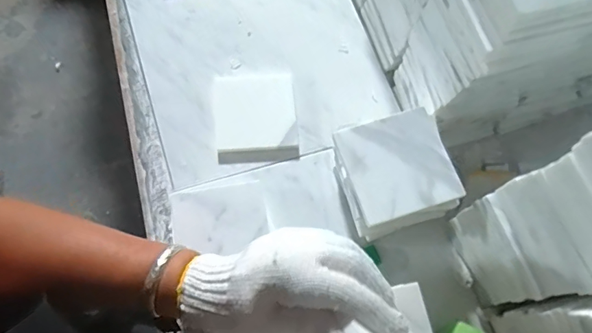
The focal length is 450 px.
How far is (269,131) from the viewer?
565mm

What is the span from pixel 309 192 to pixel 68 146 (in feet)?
4.096

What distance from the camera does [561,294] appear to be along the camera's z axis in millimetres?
374

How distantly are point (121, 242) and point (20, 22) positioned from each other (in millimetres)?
1547

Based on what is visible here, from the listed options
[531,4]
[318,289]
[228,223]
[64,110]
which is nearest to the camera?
[318,289]

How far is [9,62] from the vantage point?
147.7cm

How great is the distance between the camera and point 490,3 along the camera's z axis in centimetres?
39.2

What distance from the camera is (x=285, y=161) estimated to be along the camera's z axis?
0.559m

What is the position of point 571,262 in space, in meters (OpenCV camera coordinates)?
(0.214, 0.075, 0.357)

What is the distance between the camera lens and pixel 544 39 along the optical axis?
412 mm

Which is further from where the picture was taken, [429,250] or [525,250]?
[429,250]

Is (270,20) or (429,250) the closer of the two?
(429,250)

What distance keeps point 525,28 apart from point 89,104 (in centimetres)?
140.8

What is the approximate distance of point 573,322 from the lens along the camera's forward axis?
35.2 cm

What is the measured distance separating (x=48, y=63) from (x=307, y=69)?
48.92 inches

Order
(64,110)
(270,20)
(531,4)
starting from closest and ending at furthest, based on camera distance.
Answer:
(531,4)
(270,20)
(64,110)

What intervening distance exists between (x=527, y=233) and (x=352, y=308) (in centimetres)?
20.7

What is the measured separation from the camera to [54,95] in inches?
57.31

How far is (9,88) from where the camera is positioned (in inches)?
57.17

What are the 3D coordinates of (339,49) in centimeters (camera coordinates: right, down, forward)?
(5.8, -15.8, 61.8)

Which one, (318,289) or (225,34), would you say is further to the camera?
(225,34)

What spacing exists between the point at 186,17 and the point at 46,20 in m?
1.171

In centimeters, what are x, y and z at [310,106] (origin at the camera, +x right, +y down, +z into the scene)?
(1.8, -7.7, 58.9)
